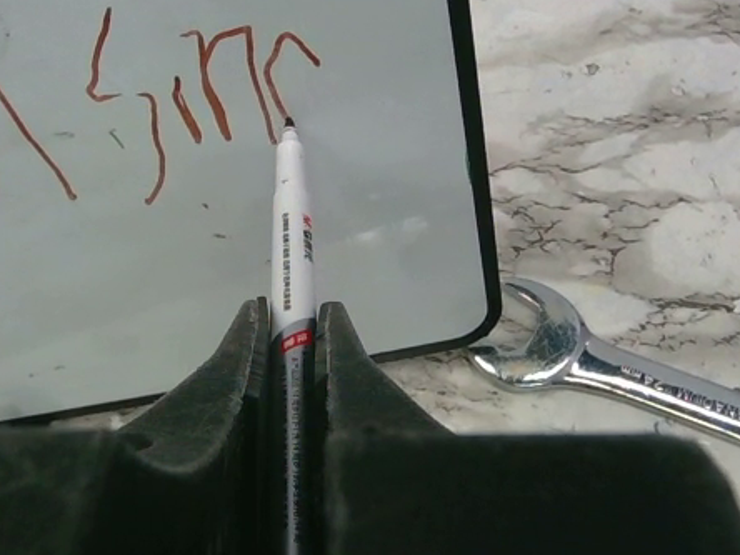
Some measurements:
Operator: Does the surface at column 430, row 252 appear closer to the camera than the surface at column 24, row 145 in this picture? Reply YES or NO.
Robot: NO
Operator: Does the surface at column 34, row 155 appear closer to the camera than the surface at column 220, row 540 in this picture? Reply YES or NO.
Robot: NO
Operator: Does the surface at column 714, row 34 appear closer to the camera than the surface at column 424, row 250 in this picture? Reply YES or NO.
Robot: NO
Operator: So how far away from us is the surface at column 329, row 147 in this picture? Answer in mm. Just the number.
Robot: 190
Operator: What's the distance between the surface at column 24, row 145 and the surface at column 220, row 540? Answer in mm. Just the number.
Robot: 160
